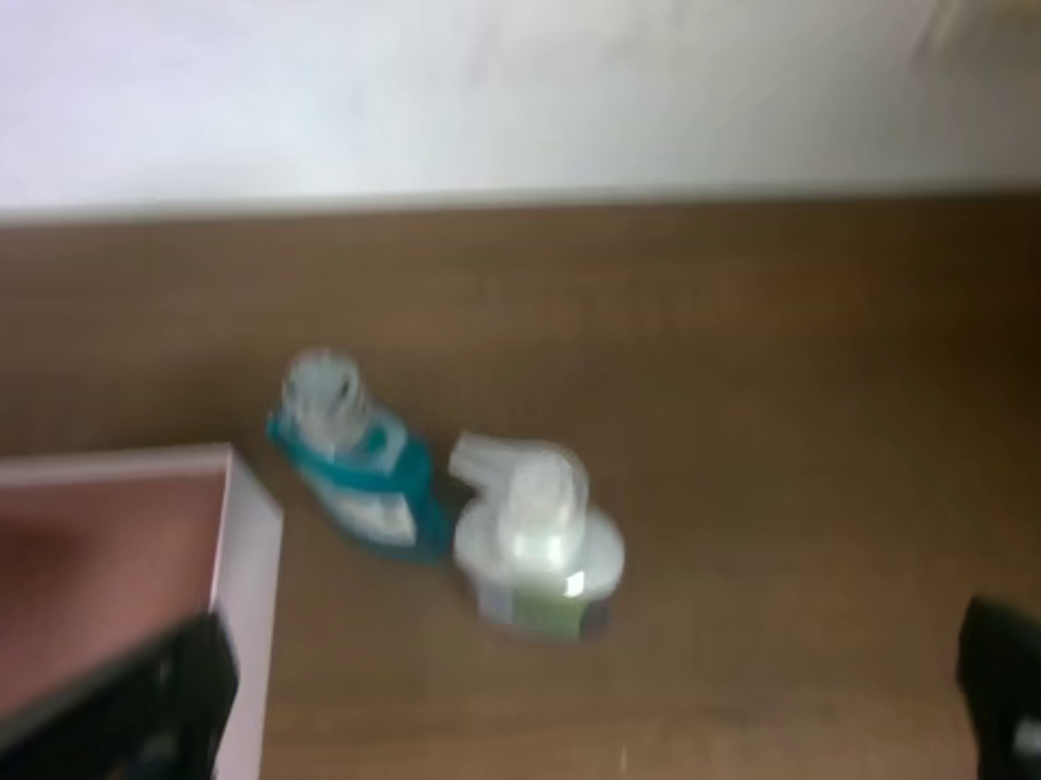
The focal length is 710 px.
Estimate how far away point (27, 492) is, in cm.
36.5
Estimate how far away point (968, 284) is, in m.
0.584
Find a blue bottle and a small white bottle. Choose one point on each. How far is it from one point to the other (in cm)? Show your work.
Blue bottle: pixel (363, 458), depth: about 31.6 cm
Small white bottle: pixel (541, 549), depth: about 30.4 cm
Gap across the image: about 8.9 cm
Depth gap = 31.6 - 30.4 = 1.2 cm
Total distance = sqrt(gap across the image^2 + depth gap^2) = sqrt(8.9^2 + 1.2^2) = 9.0 cm
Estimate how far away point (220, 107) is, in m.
0.495
